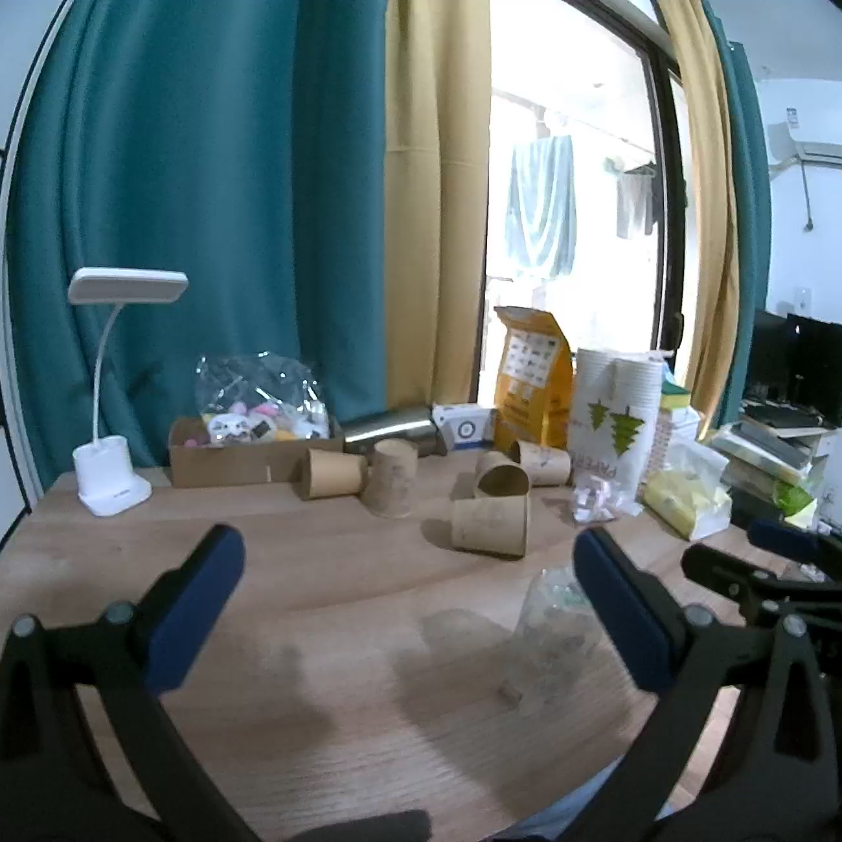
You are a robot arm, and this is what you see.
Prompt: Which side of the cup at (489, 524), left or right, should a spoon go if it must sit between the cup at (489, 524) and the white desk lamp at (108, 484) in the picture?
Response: left

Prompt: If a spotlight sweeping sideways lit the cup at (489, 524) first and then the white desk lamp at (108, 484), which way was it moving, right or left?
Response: left

